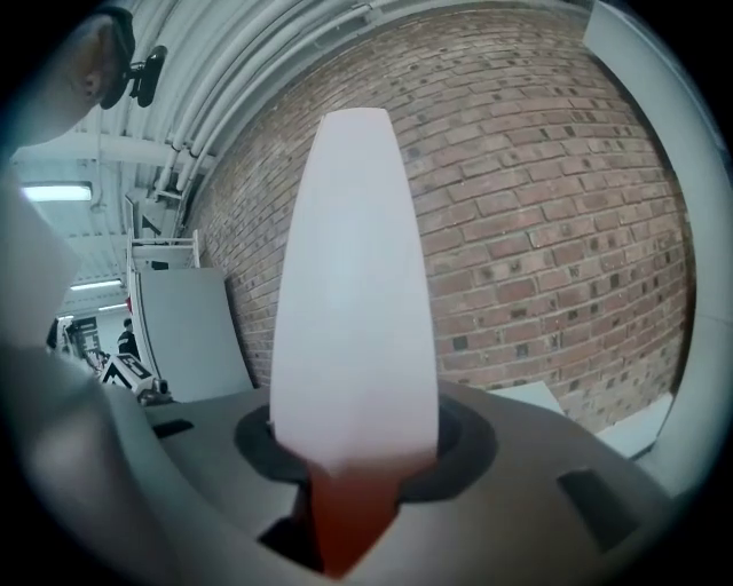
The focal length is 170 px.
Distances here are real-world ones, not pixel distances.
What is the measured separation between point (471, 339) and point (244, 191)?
4.330 feet

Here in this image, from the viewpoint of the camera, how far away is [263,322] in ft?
2.78

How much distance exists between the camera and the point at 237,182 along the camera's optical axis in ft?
2.83

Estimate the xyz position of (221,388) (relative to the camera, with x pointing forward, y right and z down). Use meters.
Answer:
(0.729, -0.813, 0.558)

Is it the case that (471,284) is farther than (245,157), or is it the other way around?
(245,157)

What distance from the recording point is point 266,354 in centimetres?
88.2

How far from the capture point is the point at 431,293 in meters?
0.47

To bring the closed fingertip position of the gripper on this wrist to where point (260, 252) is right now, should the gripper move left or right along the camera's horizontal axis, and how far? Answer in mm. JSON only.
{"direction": "left", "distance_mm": 528}

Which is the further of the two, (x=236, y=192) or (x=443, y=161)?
(x=236, y=192)

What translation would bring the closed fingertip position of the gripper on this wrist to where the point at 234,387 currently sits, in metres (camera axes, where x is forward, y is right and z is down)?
(0.690, -0.769, 0.524)

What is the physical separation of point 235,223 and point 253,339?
731 mm

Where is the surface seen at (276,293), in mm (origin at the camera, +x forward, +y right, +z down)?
(768, -422, 16)

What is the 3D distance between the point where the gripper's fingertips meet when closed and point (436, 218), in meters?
0.47

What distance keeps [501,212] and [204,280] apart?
4.479 feet

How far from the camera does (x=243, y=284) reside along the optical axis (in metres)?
0.91

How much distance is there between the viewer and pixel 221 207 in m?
0.99

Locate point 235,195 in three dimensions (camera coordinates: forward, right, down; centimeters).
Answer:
(88.2, -84.4, -61.8)

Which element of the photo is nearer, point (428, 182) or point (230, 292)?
point (428, 182)

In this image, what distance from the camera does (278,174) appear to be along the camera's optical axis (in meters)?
0.69

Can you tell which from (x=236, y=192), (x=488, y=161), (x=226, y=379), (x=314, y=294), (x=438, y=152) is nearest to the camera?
(x=314, y=294)

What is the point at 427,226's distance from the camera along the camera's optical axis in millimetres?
456

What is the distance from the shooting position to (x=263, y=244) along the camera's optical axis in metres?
0.78

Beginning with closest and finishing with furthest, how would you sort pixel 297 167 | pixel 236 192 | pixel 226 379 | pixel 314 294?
pixel 314 294 < pixel 297 167 < pixel 226 379 < pixel 236 192

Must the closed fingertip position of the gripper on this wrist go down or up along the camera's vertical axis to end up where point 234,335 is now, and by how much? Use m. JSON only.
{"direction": "down", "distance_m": 0.228}

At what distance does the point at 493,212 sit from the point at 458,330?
337mm

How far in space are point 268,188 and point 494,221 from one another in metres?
0.95

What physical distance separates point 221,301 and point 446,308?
45.93 inches
